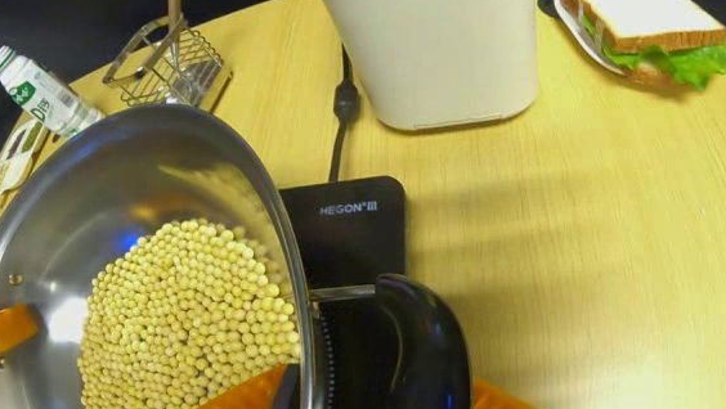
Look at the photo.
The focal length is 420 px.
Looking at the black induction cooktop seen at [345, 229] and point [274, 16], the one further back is point [274, 16].
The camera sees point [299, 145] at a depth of 0.341 m.
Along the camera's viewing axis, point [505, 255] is 0.240 m out.
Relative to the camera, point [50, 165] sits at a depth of 0.208 m.
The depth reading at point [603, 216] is 0.230 m.
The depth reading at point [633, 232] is 0.217 m.
